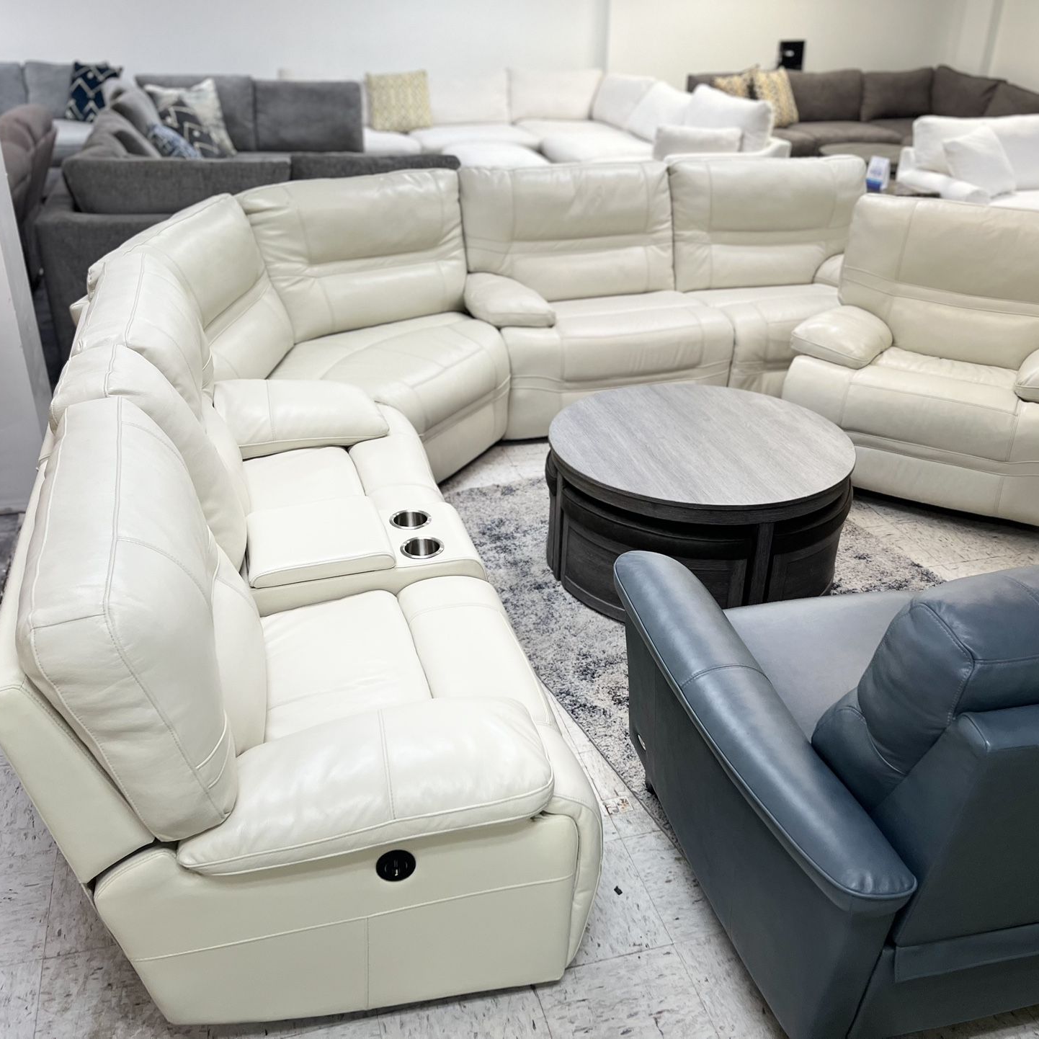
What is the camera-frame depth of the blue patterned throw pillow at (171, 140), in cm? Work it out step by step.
Edges: (156, 123), (195, 159)
Real size parallel to the image plane ≈ 28.2 cm
Apparent size = √((195 - 156)² + (159 - 123)²) = 53 px
Focal length ≈ 1030 px
Distance from the camera = focal length × real size / apparent size = 1030 × 28.2 / 53 = 548.0 cm
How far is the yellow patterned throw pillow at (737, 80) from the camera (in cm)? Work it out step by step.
Edges: (710, 83), (753, 83)
Real size parallel to the image plane ≈ 31.0 cm
Apparent size = 753 - 710 = 43 px
Distance from the camera = focal length × real size / apparent size = 1030 × 31.0 / 43 = 742.6 cm
